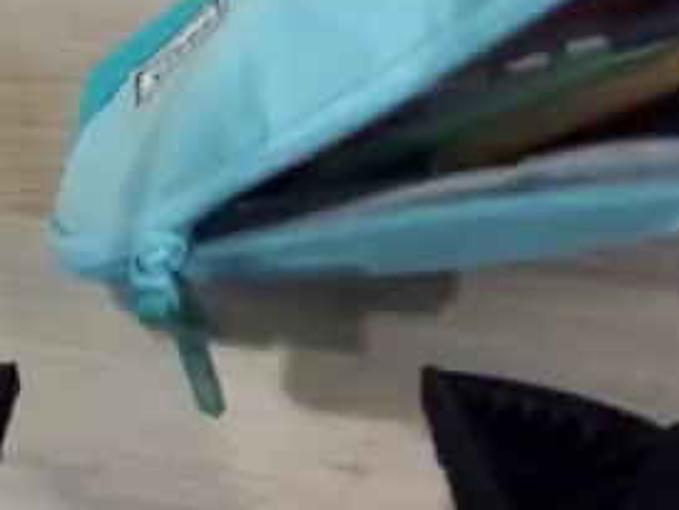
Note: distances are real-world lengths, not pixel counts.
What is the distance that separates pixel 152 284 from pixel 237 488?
0.473 feet

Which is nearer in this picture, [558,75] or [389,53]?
[389,53]

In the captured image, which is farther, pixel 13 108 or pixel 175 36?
pixel 13 108

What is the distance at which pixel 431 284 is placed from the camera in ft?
0.93

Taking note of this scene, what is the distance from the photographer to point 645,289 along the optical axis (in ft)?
0.91

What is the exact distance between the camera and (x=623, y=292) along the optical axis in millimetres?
278

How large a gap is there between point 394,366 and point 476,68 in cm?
10.2

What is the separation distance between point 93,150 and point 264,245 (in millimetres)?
70

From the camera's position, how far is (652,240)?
10.74 inches

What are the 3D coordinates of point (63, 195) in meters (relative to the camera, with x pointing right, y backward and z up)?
(-0.072, -0.232, 0.016)

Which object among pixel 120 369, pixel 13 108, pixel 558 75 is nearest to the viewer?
pixel 558 75

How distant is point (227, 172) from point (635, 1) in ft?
0.35

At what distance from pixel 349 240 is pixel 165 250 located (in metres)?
0.04

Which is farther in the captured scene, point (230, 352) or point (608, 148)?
point (230, 352)

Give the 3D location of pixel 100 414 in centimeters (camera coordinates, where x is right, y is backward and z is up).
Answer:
(-8.4, -31.2, -5.6)

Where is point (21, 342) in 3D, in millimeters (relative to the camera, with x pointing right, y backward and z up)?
(-112, -308, -30)

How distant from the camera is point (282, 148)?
0.629 feet

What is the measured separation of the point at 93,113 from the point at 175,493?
0.466ft

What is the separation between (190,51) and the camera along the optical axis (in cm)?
22.3

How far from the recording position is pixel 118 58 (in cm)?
25.8

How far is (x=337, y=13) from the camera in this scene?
0.20 meters

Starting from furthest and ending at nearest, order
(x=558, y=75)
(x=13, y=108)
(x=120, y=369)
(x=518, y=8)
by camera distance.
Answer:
(x=120, y=369), (x=13, y=108), (x=558, y=75), (x=518, y=8)

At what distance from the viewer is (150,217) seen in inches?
7.73
